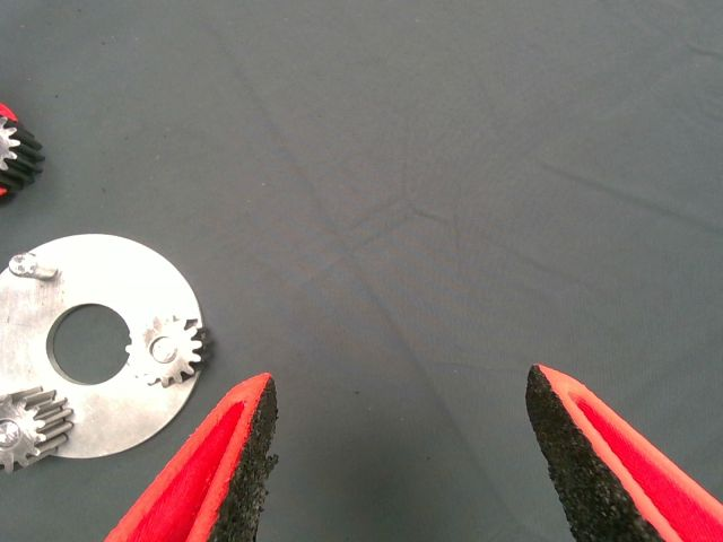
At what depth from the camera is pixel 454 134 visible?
1.023ft

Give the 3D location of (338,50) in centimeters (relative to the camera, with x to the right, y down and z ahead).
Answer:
(-1.8, -16.3, 30.8)

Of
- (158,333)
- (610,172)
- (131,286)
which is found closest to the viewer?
(158,333)

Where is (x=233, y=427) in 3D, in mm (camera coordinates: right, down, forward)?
(-23, 26, 77)

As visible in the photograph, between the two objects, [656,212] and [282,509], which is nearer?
[282,509]

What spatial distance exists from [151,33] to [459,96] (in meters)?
0.218

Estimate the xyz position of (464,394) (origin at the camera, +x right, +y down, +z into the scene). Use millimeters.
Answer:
(69, 79, 299)

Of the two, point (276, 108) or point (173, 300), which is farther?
point (276, 108)

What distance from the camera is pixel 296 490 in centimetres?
28.3

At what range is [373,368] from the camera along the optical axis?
293mm

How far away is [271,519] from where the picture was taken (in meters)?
0.280

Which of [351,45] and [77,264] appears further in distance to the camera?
[351,45]

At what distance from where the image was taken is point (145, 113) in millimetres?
289

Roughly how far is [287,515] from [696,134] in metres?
0.411

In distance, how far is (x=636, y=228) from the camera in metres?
0.322

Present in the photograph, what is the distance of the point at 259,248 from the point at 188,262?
0.047 m

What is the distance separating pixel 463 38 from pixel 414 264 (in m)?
0.174

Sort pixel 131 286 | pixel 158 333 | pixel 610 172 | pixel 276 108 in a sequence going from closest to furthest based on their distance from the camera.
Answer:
pixel 158 333, pixel 131 286, pixel 276 108, pixel 610 172

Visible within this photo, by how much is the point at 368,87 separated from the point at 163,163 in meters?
0.150

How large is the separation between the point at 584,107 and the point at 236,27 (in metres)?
0.261

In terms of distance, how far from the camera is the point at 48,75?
28.5 cm

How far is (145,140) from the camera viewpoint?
28.8 centimetres

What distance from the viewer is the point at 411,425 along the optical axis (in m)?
0.294
